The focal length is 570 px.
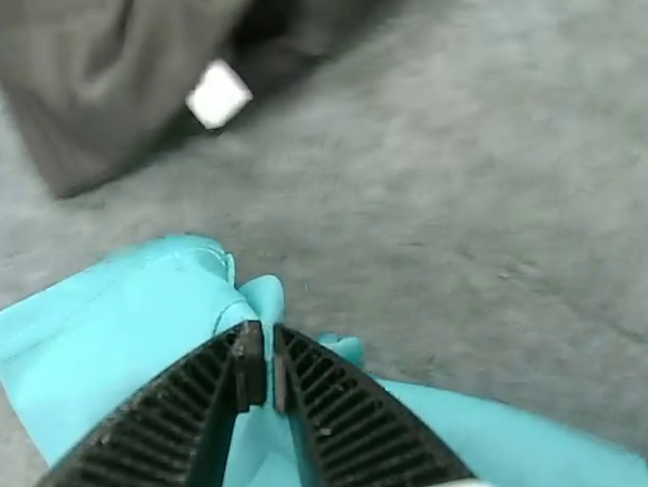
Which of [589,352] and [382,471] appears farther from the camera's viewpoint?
[589,352]

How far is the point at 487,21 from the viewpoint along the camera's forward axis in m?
0.218

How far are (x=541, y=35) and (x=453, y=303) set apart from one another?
0.106m

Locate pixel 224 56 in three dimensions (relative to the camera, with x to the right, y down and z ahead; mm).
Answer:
(-34, -64, 196)

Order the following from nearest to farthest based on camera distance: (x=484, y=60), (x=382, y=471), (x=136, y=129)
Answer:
(x=382, y=471), (x=136, y=129), (x=484, y=60)

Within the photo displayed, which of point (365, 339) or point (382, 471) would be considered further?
point (365, 339)

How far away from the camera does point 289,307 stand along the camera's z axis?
21.6 centimetres

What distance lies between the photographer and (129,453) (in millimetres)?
87

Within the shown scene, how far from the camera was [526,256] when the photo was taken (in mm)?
223

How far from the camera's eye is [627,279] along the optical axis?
22.7 centimetres

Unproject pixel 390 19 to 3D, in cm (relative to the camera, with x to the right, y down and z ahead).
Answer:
(2.5, -8.3, 21.4)

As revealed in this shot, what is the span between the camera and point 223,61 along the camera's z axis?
7.74 inches

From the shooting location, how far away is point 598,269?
226mm

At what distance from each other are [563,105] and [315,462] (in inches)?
7.21

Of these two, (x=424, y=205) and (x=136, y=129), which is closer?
(x=136, y=129)

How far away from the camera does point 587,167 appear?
224 mm

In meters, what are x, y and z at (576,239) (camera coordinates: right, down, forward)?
(0.096, -0.001, 0.225)

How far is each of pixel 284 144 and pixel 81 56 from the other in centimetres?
7.5

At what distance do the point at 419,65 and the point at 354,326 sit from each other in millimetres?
101

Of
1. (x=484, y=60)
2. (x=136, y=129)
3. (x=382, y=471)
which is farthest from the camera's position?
(x=484, y=60)

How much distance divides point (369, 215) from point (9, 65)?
0.137 metres

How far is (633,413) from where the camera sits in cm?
23.0
